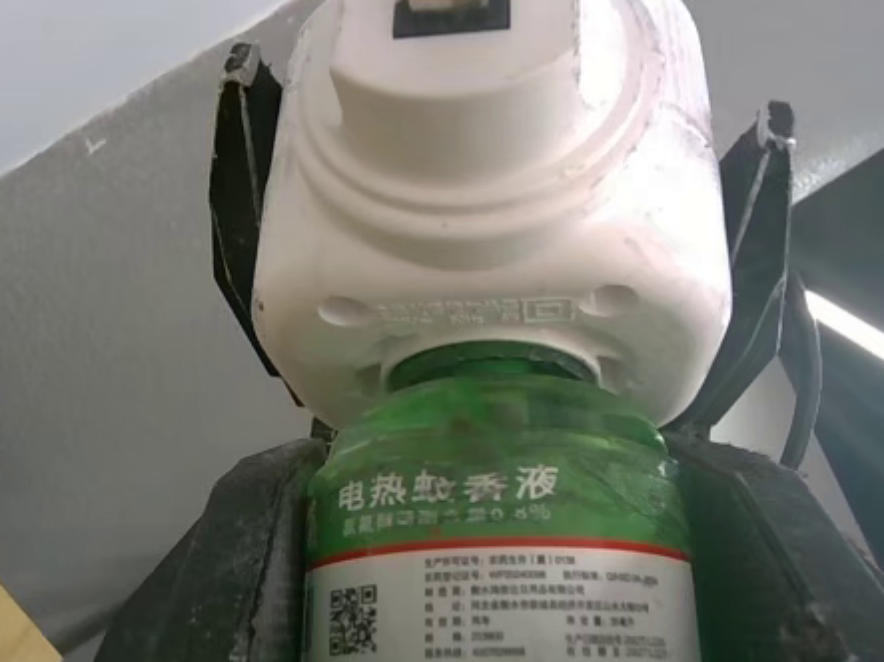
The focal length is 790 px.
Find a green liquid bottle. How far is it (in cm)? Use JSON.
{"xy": [497, 581], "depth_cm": 6.9}
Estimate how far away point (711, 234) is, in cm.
8.4
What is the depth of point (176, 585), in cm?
6.8
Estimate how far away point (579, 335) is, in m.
0.086
